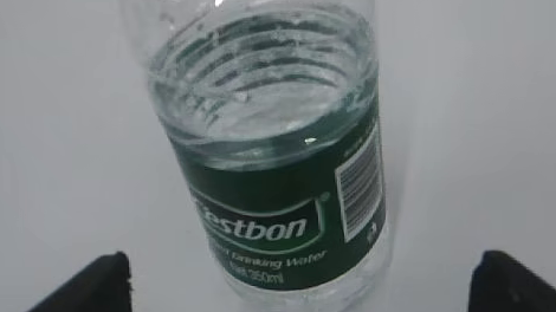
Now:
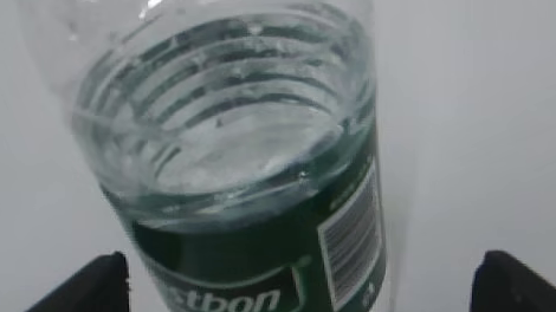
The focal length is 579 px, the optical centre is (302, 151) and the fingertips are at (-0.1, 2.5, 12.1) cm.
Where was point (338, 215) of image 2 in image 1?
[350, 162]
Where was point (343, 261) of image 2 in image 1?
[353, 200]
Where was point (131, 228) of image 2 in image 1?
[187, 168]
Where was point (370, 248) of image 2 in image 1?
[374, 194]
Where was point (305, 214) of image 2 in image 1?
[327, 157]
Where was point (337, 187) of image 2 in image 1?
[349, 140]
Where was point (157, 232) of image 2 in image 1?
[210, 169]
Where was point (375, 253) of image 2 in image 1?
[377, 198]
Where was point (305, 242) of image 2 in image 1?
[326, 179]
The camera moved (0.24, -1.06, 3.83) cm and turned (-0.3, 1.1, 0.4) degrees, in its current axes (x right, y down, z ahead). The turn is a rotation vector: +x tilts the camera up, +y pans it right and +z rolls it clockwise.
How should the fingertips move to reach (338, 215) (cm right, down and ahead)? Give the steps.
Same point in image 1: (350, 162)
Lens distortion: small
Without the rotation = (350, 162) rotated by (0.3, -1.1, -0.4) degrees = (339, 159)
Disparity in y = 159 - 215 = -56 px
Pixels from centre = 159 - 151 = 8 px
Depth = (focal length * move down - pixels from centre * move ahead) / disparity = (579 * (-1.06) - 8 * 3.83) / (-56) = (-613.74 - 30.64) / (-56) = -644.38 / (-56) = 11.5 cm
Right of the camera = (x - centre x) * depth / focal length = (338 - 302) * 11.5 / 579 = 0.7 cm
Down from the camera = (y - centre y) * depth / focal length = (215 - 151) * 11.5 / 579 = 1.3 cm
Offset = (right, down, depth) - fingertips = (0.7, 1.3, 11.5) - (-0.1, 2.5, 12.1) = (0.8, -1.2, -0.6) cm
If I closed now, would that point be between the fingertips? maybe
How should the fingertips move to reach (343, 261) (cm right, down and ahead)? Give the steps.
Same point in image 1: (353, 200)
Lens distortion: small
Without the rotation = (353, 200) rotated by (0.3, -1.1, -0.4) degrees = (342, 197)
Disparity in y = 197 - 261 = -64 px
Pixels from centre = 197 - 151 = 46 px
Depth = (focal length * move down - pixels from centre * move ahead) / disparity = (579 * (-1.06) - 46 * 3.83) / (-64) = (-613.74 - 176.18) / (-64) = -789.92 / (-64) = 12.3 cm
Right of the camera = (x - centre x) * depth / focal length = (343 - 302) * 12.3 / 579 = 0.9 cm
Down from the camera = (y - centre y) * depth / focal length = (261 - 151) * 12.3 / 579 = 2.3 cm
Offset = (right, down, depth) - fingertips = (0.9, 2.3, 12.3) - (-0.1, 2.5, 12.1) = (1.0, -0.2, 0.2) cm
If I closed now, would that point be between the fingertips? yes
